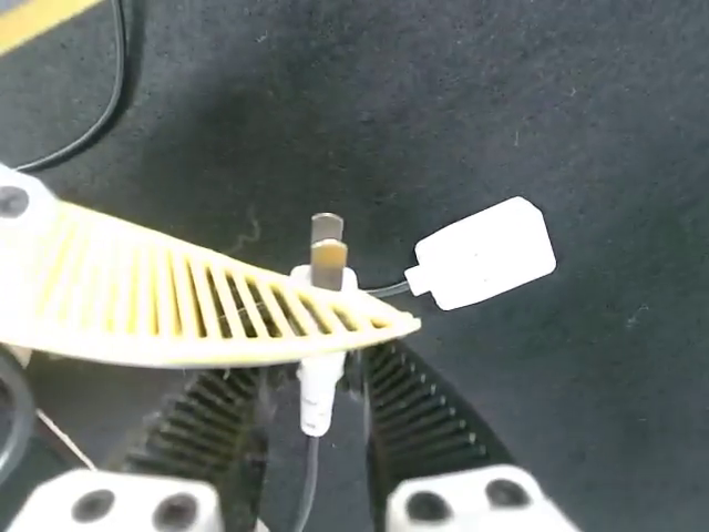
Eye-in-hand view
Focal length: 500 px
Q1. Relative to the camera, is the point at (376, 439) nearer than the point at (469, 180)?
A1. Yes

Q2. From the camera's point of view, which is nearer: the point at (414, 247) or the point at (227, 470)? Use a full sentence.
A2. In the depth comparison of the point at (414, 247) and the point at (227, 470), the closer one is the point at (227, 470).

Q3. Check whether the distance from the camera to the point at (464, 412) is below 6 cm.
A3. No

